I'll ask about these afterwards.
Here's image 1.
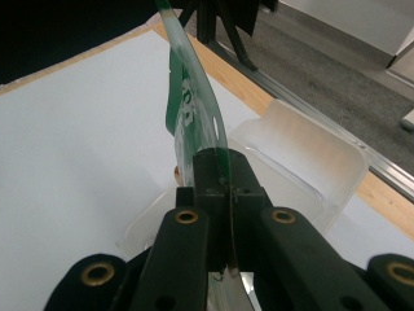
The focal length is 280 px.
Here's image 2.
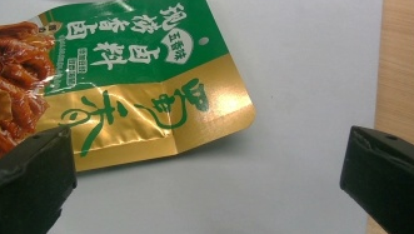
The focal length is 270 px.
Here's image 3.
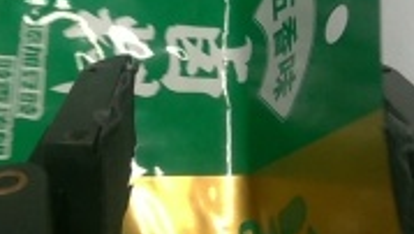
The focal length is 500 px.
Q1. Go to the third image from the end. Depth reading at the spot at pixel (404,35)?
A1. 53.8 inches

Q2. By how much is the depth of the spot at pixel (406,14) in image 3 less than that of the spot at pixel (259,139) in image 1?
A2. 8.5 inches

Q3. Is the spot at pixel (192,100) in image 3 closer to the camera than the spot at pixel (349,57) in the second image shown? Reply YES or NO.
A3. YES

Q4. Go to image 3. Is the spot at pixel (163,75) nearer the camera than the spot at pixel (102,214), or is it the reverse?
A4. the spot at pixel (102,214)

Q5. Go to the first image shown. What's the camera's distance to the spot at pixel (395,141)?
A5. 49.1 inches

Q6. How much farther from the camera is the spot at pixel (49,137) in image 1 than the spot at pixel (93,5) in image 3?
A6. 10.6 inches

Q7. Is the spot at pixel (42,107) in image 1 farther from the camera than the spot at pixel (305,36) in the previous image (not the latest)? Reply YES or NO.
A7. YES

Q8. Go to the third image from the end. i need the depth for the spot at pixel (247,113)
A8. 17.5 inches

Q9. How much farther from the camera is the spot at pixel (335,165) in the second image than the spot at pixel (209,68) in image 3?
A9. 1.9 inches

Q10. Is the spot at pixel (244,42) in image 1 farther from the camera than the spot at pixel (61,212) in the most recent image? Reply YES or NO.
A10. YES

